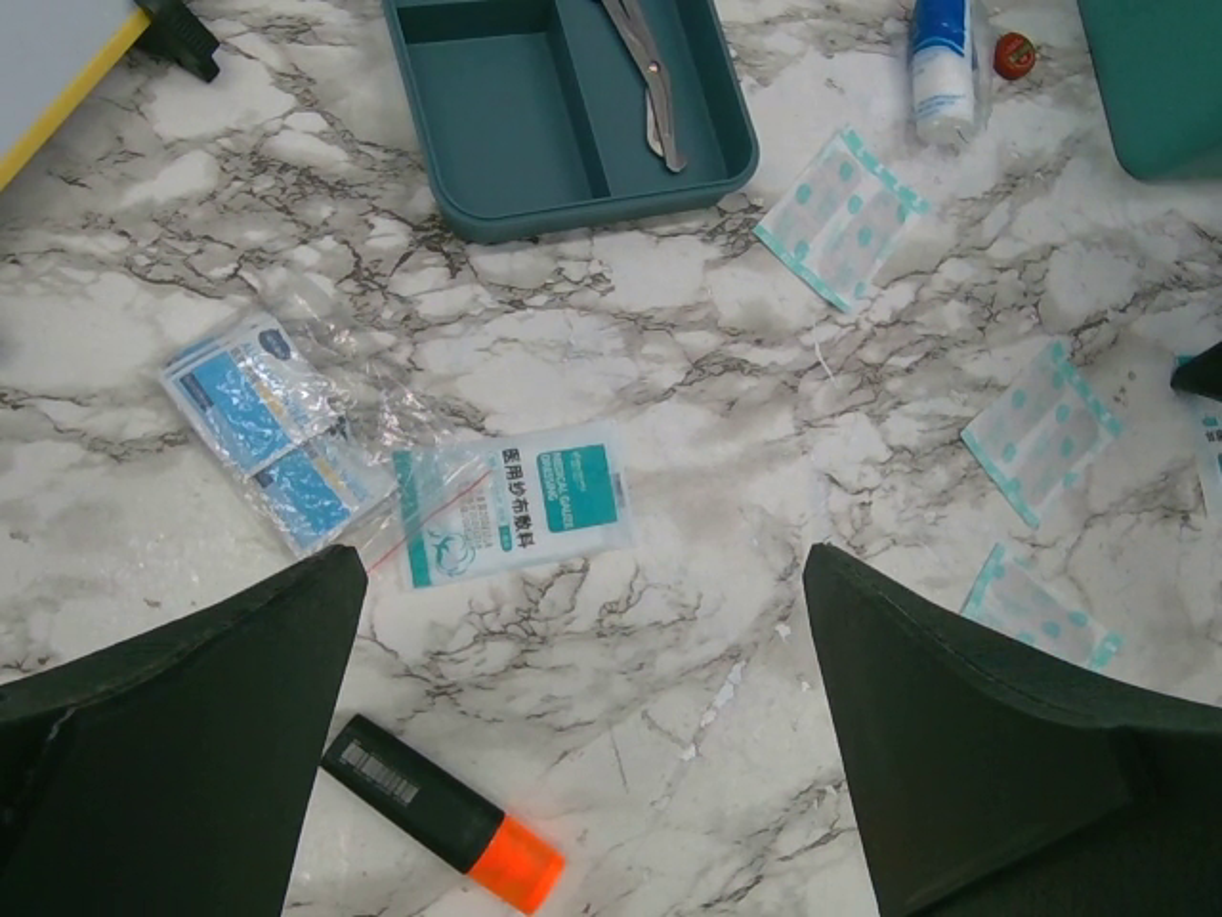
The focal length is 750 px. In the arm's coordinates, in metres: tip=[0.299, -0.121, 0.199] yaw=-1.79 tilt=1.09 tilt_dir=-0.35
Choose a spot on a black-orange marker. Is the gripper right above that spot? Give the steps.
Black-orange marker: pixel (440, 810)
Spot straight below the gripper: (496, 591)
Error right in the image ~ -0.021 m
Error up in the image ~ -0.086 m
Image right, in the arm's axes = (cos(yaw), sin(yaw)) = (cos(-1.79), sin(-1.79)) = (-0.217, -0.976)
Image up, in the arm's axes = (-sin(yaw), cos(yaw)) = (0.976, -0.217)
Move = error right * image right + error up * image up = -0.021 * (-0.217, -0.976) + (-0.086) * (0.976, -0.217) = (-0.079, 0.039) m
New position = tip + move = (0.299, -0.121) + (-0.079, 0.039) = (0.220, -0.082) m
Distance to move = sqrt((-0.079)**2 + 0.039**2) = 0.088 m
Lined up (within 0.02 m)? 0.088 >= 0.02, so no
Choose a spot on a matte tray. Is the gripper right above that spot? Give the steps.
Matte tray: pixel (524, 86)
Spot straight below the gripper: (496, 591)
Error right in the image ~ 0.004 m
Error up in the image ~ 0.241 m
Image right, in the arm's axes = (cos(yaw), sin(yaw)) = (cos(-1.79), sin(-1.79)) = (-0.217, -0.976)
Image up, in the arm's axes = (-sin(yaw), cos(yaw)) = (0.976, -0.217)
Move = error right * image right + error up * image up = 0.004 * (-0.217, -0.976) + 0.241 * (0.976, -0.217) = (0.234, -0.056) m
New position = tip + move = (0.299, -0.121) + (0.234, -0.056) = (0.533, -0.177) m
Distance to move = sqrt(0.234**2 + (-0.056)**2) = 0.241 m
Lined up (within 0.02 m)? 0.241 >= 0.02, so no
